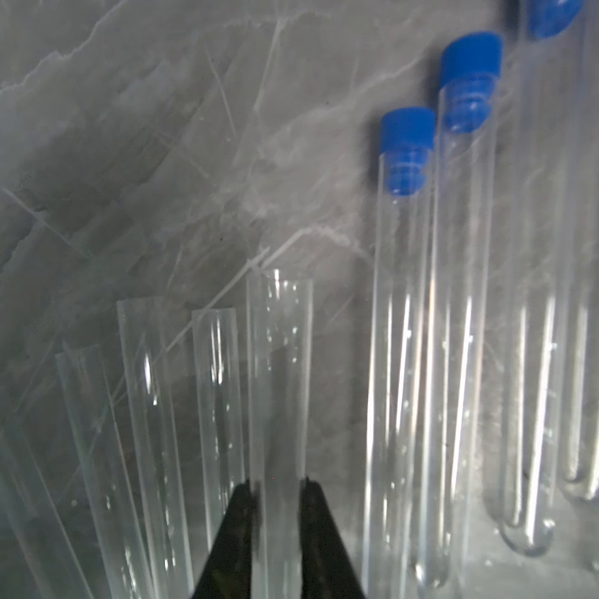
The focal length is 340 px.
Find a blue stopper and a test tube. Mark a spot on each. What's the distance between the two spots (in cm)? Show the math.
Blue stopper: at (471, 62), depth ≈ 9.3 cm
Test tube: at (407, 166), depth ≈ 10.4 cm
Difference in the image plane ≈ 2.7 cm
Depth difference = 10.4 - 9.3 = 1.1 cm
Straight-line distance = sqrt(difference in the image plane^2 + depth difference^2) = sqrt(2.7^2 + 1.1^2) = 2.9 cm
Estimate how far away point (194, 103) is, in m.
0.124
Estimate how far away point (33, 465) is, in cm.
14.9
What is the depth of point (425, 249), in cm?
10.9
